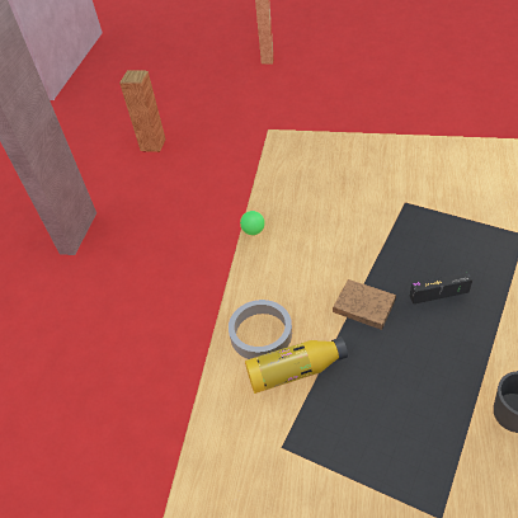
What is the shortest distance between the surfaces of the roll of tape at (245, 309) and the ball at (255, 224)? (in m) Approximately 0.151 metres.
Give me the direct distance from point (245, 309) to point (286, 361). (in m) Approximately 0.127 metres.
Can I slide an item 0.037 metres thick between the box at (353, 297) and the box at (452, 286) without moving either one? No.
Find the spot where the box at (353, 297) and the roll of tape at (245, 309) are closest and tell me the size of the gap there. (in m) Approximately 0.069 metres.
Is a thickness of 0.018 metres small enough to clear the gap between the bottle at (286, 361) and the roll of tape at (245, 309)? No.
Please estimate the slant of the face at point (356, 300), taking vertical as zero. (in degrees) Approximately 90 deg.
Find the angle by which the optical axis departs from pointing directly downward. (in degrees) Approximately 42 deg.
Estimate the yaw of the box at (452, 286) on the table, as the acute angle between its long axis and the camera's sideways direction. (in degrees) Approximately 10 deg.
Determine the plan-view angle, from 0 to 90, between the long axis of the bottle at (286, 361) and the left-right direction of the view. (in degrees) Approximately 16 deg.
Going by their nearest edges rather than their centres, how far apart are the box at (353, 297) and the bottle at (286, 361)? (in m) Approximately 0.055 metres.
